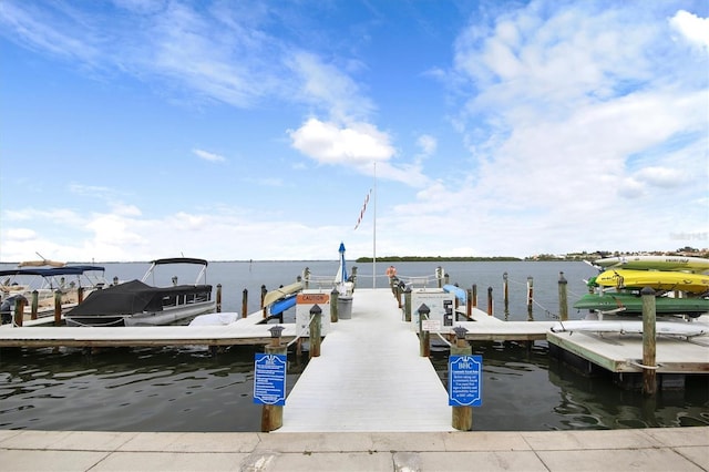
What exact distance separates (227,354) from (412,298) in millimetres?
6599

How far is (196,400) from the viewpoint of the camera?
9258 mm

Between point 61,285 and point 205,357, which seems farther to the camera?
point 61,285

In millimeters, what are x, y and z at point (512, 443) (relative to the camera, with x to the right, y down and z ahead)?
(2009, 2643, 4949)

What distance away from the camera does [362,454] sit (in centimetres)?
473

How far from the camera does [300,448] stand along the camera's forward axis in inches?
194

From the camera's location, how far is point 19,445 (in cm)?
505

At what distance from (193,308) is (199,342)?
10.1 m

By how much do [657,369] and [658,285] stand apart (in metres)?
4.45

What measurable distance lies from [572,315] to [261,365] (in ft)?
81.8

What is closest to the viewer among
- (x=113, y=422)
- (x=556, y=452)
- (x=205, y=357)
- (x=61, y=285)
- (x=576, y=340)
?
(x=556, y=452)

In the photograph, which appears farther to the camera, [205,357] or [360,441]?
[205,357]

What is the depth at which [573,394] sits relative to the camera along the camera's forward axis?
9328 mm

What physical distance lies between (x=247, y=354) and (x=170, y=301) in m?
7.82

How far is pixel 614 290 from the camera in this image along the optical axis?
12.4 m

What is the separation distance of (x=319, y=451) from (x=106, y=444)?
9.05ft

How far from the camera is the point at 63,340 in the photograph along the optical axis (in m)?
12.4

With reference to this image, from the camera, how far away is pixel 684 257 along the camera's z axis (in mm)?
12422

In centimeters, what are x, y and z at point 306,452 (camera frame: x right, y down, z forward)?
(-59, 267, 480)

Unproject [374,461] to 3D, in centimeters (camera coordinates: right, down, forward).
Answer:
(24, 265, 457)

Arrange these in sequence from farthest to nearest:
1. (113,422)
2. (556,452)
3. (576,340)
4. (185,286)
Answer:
(185,286) > (576,340) > (113,422) > (556,452)

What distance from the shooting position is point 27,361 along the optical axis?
12812 mm

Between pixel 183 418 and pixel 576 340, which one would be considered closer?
pixel 183 418
